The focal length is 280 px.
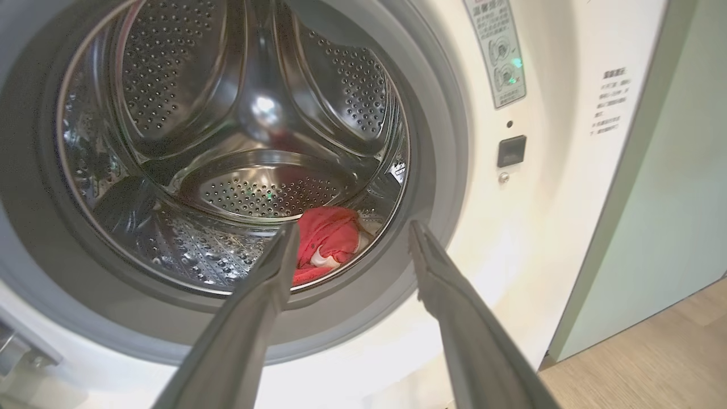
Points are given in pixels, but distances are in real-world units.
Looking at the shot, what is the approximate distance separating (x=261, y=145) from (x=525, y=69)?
1.468 feet

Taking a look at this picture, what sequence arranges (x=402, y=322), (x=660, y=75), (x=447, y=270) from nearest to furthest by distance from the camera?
(x=447, y=270) → (x=660, y=75) → (x=402, y=322)

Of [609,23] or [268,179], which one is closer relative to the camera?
[609,23]

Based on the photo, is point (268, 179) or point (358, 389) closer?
point (358, 389)

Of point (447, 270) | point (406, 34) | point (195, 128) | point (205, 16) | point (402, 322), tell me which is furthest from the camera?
point (195, 128)

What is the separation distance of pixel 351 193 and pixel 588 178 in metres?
0.418

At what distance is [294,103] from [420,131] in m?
0.355

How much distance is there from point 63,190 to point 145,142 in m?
0.272

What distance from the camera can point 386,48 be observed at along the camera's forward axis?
0.158 meters

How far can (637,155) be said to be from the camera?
240mm

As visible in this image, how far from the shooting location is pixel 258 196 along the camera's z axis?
55.7cm

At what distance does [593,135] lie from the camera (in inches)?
7.88

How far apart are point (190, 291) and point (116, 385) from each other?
9.7cm

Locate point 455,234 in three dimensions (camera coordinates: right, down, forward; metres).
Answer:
(0.084, 0.035, 0.247)

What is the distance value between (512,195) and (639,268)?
0.916ft

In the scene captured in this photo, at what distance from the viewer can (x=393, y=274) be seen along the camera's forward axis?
26.7 cm

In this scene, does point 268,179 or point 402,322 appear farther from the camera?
point 268,179

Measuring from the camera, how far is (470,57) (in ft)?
0.556

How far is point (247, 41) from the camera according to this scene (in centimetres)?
42.4

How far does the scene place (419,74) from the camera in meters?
0.166

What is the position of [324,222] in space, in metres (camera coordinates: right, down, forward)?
(-0.054, 0.039, 0.409)

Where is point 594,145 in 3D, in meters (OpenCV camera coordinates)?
(0.177, -0.039, 0.205)

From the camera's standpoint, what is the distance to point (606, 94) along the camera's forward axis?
0.606 feet
